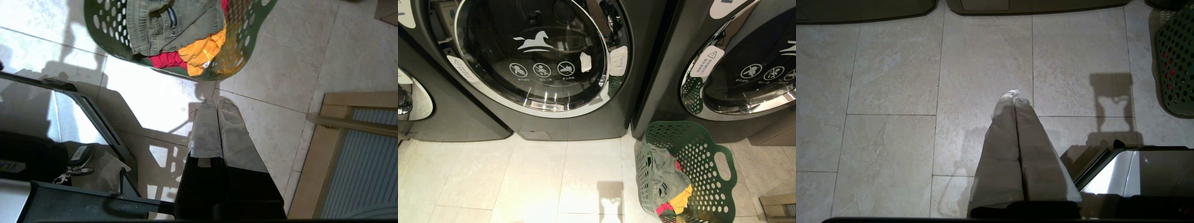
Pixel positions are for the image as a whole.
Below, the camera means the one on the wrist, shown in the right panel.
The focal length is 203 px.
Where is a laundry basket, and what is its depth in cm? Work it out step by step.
Position in the image: (1176, 62)
Opposite edges: (1174, 13), (1174, 115)
Apparent size = 115 - 13 = 102 px
True size ≈ 31.2 cm
Distance from the camera = focal length × true size / apparent size = 203 × 31.2 / 102 = 62.1 cm
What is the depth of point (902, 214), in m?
0.661
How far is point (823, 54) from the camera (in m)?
0.771
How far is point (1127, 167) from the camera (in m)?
0.399
